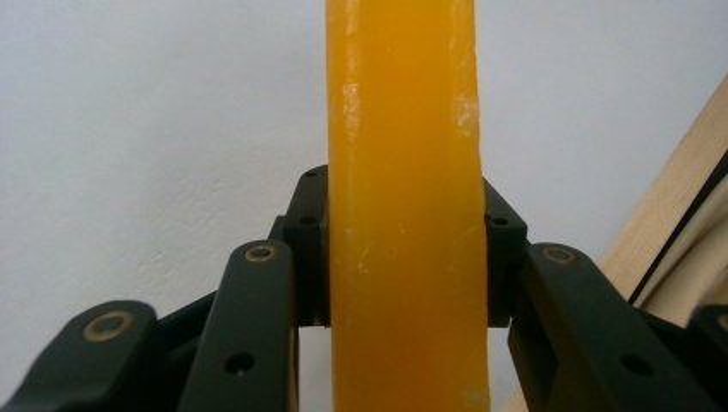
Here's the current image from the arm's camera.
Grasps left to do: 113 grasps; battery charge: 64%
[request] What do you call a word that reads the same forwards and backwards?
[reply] A word that reads the same both ways is called a palindrome.
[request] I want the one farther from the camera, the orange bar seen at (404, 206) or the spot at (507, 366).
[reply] The spot at (507, 366)
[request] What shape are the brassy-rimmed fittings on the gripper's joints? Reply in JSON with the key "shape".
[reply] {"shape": "round"}
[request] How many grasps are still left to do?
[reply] 113 grasps
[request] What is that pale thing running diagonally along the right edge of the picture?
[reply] It looks like a strip of light-coloured wood.
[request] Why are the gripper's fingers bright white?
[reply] They aren't white; they're black.
